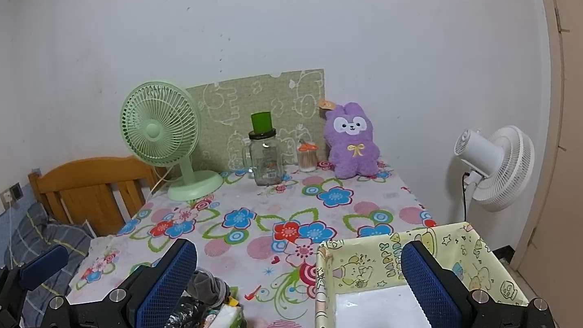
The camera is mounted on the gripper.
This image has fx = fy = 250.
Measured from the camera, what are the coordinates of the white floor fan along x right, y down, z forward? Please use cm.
(62.7, -2.5, 57.9)
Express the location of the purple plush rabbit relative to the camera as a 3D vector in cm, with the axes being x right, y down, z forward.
(14.9, -4.4, 63.7)
